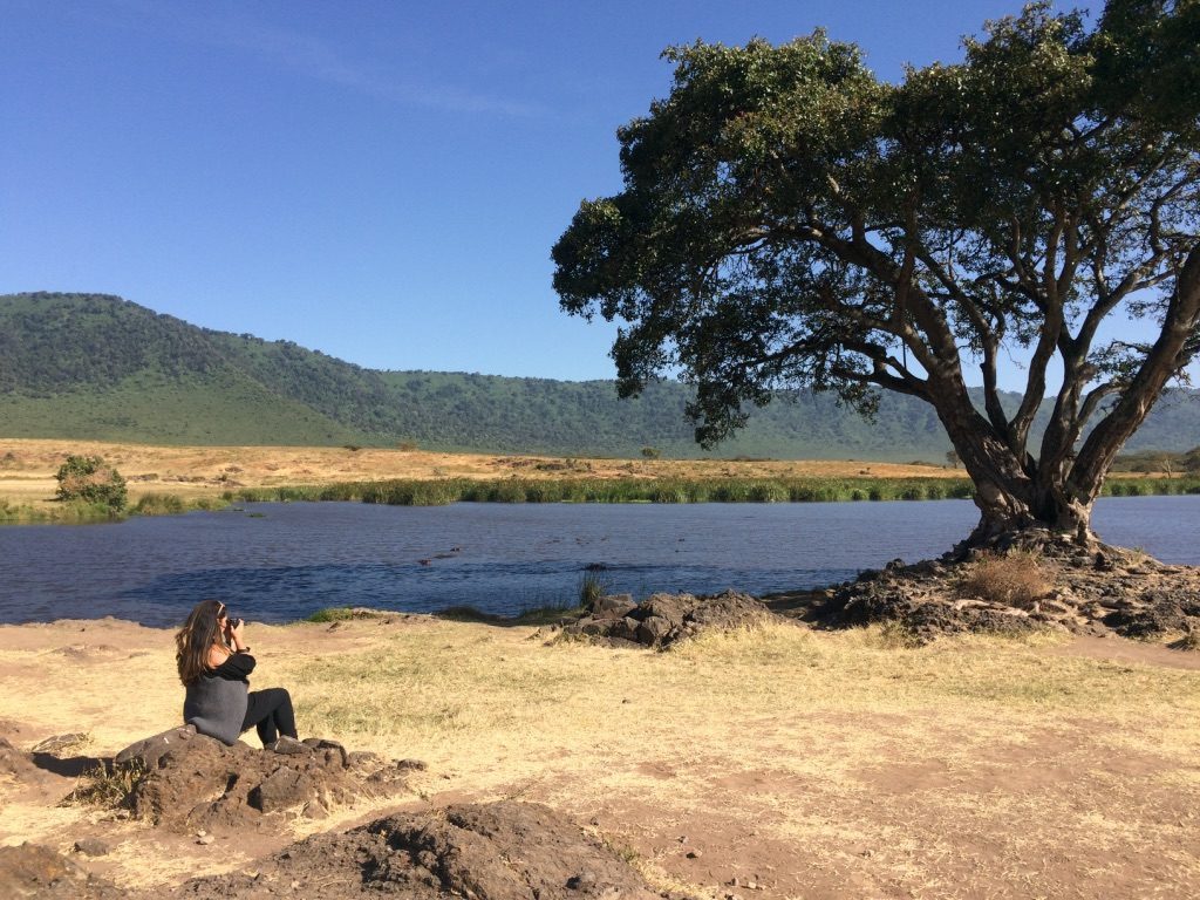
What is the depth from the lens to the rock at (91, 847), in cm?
515.2
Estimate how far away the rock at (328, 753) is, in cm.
648.4
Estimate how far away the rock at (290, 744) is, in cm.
647.7
